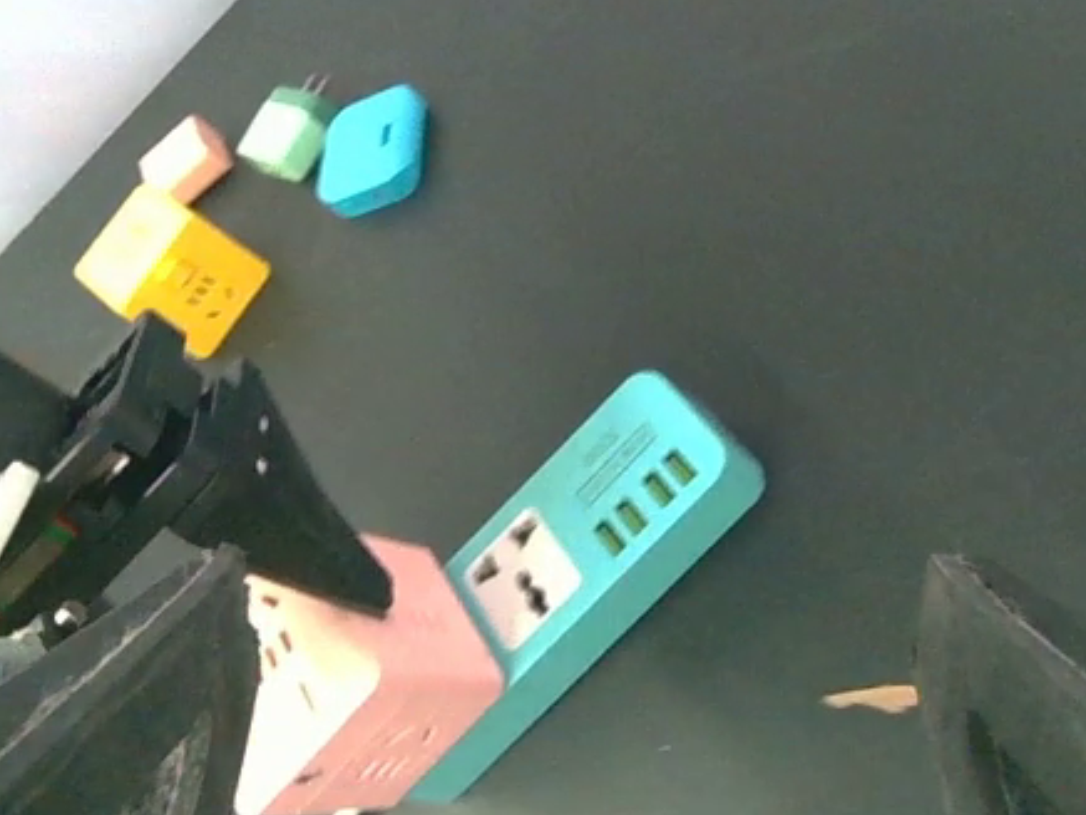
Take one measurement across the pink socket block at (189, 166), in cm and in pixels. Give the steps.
True span ≈ 4.0 cm
Opposite edges: (165, 140), (208, 187)
Span in pixels = √((208 - 165)² + (187 - 140)²) = 64 px
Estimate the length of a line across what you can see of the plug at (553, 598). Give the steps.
True span ≈ 5.7 cm
Opposite edges: (482, 527), (605, 650)
Span in pixels = √((605 - 482)² + (650 - 527)²) = 174 px
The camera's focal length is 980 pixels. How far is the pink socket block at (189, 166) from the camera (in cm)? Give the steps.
Depth = focal length × true span / span in pixels = 980 × 4.0 / 64 = 61.2 cm
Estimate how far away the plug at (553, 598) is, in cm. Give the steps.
Depth = focal length × true span / span in pixels = 980 × 5.7 / 174 = 32.1 cm
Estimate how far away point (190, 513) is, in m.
0.228
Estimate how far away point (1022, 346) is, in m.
0.308
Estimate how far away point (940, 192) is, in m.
0.348
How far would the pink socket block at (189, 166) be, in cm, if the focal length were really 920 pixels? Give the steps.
Depth = focal length × true span / span in pixels = 920 × 4.0 / 64 = 57.5 cm
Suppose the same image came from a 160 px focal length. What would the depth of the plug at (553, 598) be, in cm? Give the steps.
Depth = focal length × true span / span in pixels = 160 × 5.7 / 174 = 5.2 cm
